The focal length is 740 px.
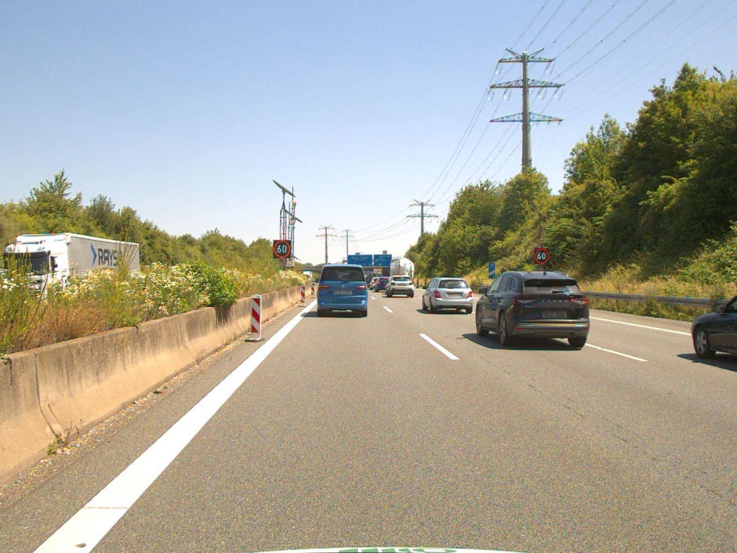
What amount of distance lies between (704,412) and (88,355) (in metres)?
6.77

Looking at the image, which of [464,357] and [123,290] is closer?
[123,290]

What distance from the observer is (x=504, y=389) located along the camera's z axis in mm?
10075

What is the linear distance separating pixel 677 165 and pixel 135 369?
4372 centimetres

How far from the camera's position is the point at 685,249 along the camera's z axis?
41.1 metres

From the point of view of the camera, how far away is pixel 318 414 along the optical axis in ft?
26.7

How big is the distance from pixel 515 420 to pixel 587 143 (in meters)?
68.1

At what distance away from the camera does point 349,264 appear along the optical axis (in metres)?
27.3

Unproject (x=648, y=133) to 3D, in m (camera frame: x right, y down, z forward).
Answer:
(19.10, -9.29, 50.88)

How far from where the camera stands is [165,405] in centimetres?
866

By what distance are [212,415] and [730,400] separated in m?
6.36

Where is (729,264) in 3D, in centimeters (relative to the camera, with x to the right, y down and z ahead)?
(1566, -51, 3245)

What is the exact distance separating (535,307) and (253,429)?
941 centimetres

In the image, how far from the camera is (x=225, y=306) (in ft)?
53.6

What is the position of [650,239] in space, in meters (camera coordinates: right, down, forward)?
(17.14, -2.15, 45.39)

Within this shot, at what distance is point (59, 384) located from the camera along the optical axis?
22.3 feet

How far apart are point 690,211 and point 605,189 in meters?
15.5

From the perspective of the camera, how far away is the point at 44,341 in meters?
7.31

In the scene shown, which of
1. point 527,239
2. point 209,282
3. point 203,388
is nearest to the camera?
point 203,388

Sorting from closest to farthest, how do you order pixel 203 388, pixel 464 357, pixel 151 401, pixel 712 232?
pixel 151 401, pixel 203 388, pixel 464 357, pixel 712 232

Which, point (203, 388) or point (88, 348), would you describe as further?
point (203, 388)

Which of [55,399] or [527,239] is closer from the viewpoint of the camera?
[55,399]

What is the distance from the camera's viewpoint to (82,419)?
274 inches
